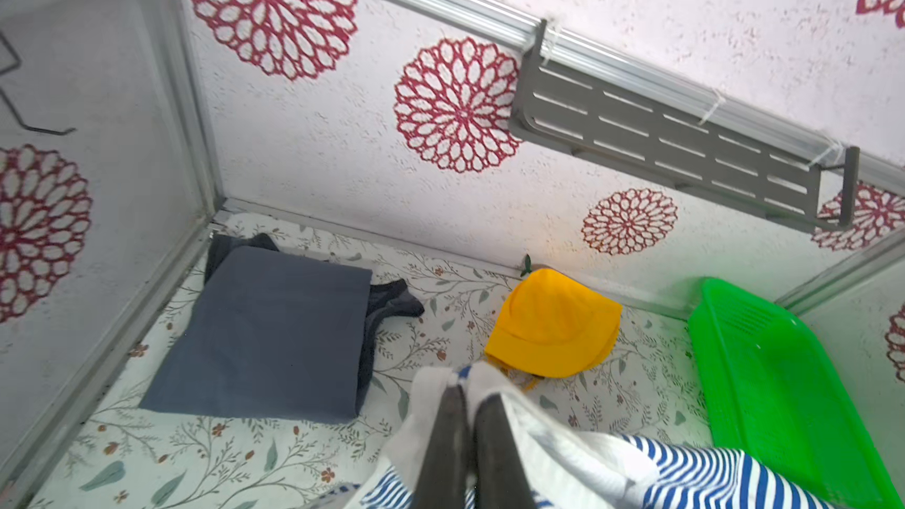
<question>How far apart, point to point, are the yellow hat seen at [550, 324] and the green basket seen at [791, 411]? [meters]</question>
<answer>Approximately 0.525 m.</answer>
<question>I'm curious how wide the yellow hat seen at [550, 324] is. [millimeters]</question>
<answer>I'd estimate 198 mm.</answer>
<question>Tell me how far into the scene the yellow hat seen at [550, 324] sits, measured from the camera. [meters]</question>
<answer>That's 0.621 m.</answer>
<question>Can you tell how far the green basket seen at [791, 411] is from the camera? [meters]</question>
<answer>Maybe 0.689 m.</answer>
